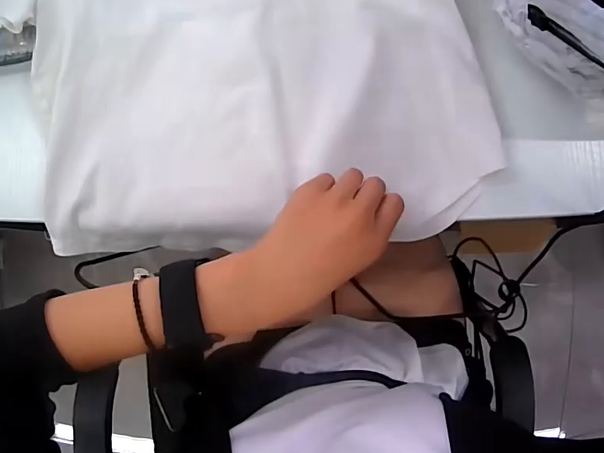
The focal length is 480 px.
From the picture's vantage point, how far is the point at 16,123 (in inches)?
15.04

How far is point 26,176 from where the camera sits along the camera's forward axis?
15.48 inches

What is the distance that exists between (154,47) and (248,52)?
0.262 feet

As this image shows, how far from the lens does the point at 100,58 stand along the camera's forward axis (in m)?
0.35

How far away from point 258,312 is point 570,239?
3.415ft

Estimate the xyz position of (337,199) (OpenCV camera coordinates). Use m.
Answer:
(0.022, -0.017, 0.304)

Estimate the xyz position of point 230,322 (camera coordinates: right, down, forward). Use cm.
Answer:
(-4.1, 5.7, 27.8)

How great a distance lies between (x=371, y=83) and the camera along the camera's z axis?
36.5 cm

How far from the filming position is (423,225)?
1.234 ft

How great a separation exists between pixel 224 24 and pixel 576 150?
0.33m

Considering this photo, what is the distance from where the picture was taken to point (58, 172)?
35.9 cm

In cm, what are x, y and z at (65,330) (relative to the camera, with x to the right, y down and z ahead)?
(-14.2, 6.7, 26.3)

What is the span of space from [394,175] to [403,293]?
21.4 centimetres

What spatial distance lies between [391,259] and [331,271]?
0.27 metres

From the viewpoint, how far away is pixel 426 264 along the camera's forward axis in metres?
0.56

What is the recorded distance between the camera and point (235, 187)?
1.211 feet

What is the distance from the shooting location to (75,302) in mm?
270
